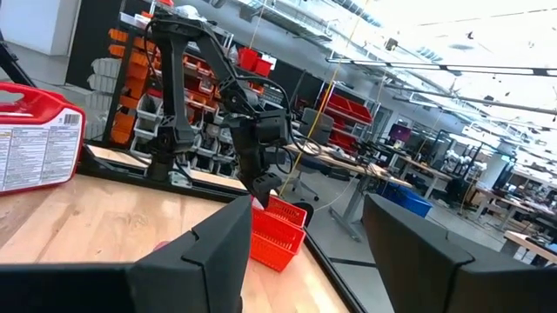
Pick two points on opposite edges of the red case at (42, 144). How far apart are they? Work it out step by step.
True size: about 17.3 cm
Edge pixels: (42, 89), (42, 186)
Apparent size = 186 - 89 = 97 px
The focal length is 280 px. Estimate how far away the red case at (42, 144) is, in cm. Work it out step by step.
Distance from the camera = focal length * true size / apparent size = 280 * 17.3 / 97 = 49.9 cm
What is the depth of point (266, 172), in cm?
63.1
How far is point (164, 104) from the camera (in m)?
0.653
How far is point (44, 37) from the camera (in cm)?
370.7
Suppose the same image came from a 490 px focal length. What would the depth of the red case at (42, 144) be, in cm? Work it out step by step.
Distance from the camera = focal length * true size / apparent size = 490 * 17.3 / 97 = 87.4 cm
